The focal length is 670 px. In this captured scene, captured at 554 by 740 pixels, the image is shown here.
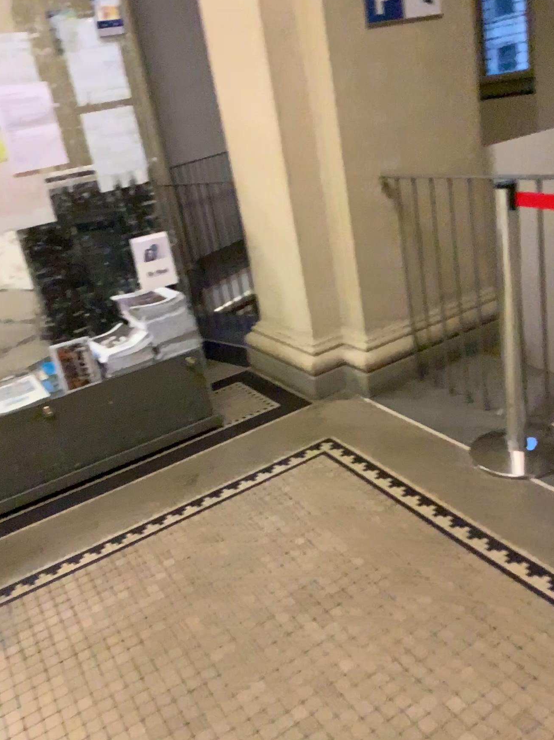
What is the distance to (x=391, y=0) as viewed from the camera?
286 centimetres

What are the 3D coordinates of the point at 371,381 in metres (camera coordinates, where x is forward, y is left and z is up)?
(3.29, -0.46, -0.06)

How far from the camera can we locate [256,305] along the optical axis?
3705 mm

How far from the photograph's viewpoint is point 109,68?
2.59 meters

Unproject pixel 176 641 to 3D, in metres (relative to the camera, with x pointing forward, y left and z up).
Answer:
(1.96, 0.29, -0.78)

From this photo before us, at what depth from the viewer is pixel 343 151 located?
2.95 meters

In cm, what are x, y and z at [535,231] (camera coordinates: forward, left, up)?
(388, -150, 80)

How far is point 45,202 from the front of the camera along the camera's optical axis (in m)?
2.62

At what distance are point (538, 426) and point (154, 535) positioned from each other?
1541 mm

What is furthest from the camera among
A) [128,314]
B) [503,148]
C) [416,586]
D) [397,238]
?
[503,148]

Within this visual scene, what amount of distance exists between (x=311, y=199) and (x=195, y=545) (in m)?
1.63

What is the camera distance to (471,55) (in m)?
3.18

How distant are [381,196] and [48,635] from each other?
2.24 metres

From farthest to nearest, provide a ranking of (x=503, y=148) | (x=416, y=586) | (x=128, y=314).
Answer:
(x=503, y=148)
(x=128, y=314)
(x=416, y=586)

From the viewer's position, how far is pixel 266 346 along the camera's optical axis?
3620 mm

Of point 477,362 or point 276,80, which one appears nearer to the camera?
point 276,80

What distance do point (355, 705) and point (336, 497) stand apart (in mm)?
916

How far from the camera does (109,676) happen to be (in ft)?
6.20

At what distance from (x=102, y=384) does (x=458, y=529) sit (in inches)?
63.0

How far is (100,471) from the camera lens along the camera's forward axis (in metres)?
2.97

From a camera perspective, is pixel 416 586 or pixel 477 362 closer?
pixel 416 586

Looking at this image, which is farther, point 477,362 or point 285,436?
point 477,362

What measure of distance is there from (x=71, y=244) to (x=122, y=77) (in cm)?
68
